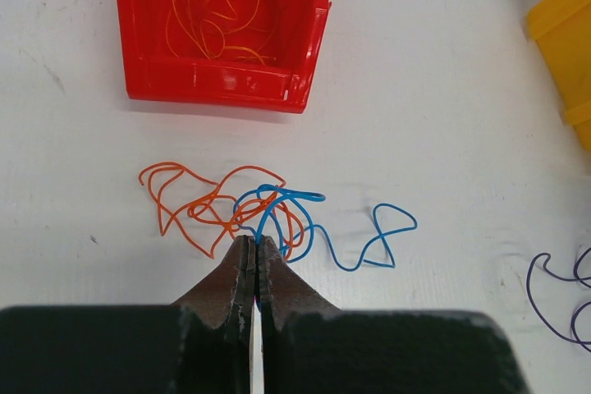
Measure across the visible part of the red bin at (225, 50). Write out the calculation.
Physical span ≈ 12.3 cm
Edge pixels: (123, 56), (316, 56)
Span in pixels = 316 − 123 = 193 px
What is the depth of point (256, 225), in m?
0.26
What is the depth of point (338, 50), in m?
0.30
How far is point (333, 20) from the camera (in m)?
0.31
